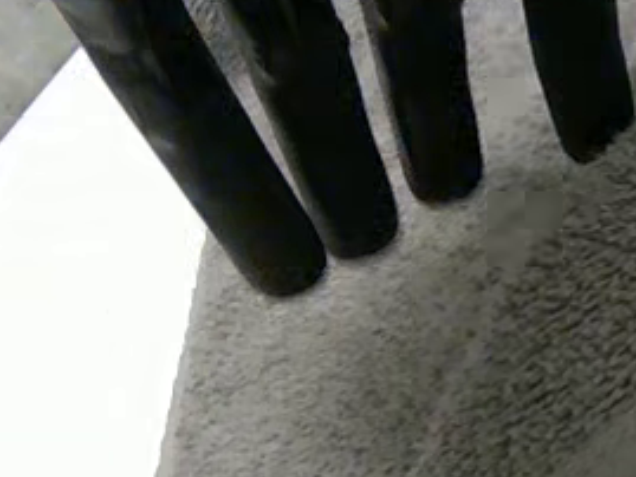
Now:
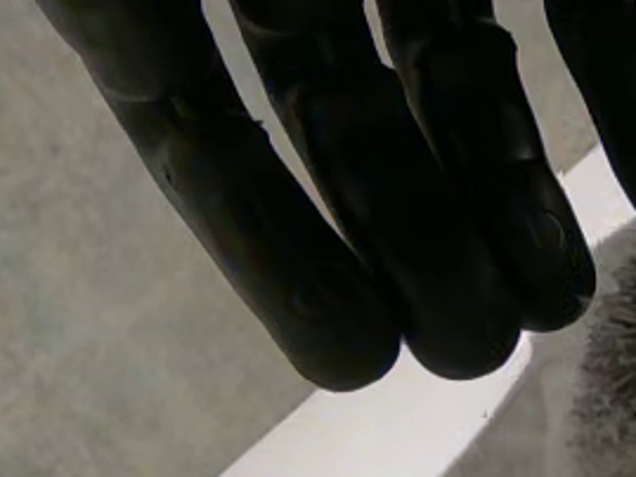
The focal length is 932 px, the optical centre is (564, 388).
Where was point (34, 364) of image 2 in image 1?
out of view
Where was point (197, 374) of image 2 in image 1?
out of view
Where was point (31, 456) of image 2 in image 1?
out of view
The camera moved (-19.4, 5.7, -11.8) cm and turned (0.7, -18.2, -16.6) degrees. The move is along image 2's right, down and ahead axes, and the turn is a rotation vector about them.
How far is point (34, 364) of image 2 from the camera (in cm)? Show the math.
Same point in image 1: out of view, so can't triangulate
Estimated depth ~ 58.9 cm
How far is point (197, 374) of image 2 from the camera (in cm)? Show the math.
Same point in image 1: out of view, so can't triangulate
Estimated depth ~ 63.6 cm
